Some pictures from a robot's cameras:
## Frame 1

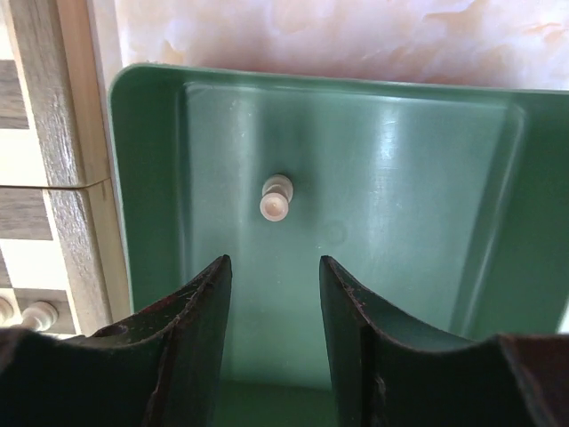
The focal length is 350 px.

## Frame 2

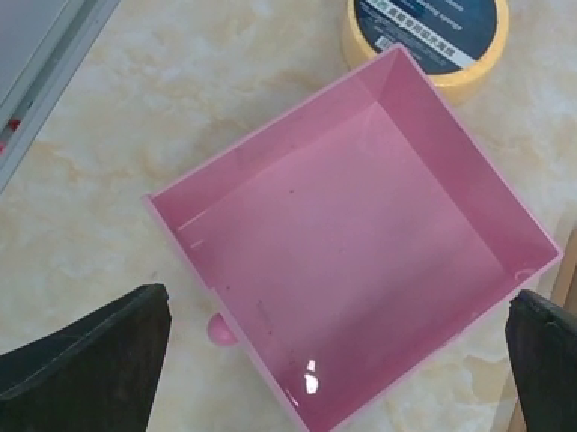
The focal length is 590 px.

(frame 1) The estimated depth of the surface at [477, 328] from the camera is 20.3 centimeters.
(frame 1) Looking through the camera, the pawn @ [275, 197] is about 16.0 centimeters away.
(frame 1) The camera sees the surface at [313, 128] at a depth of 17.8 centimeters.
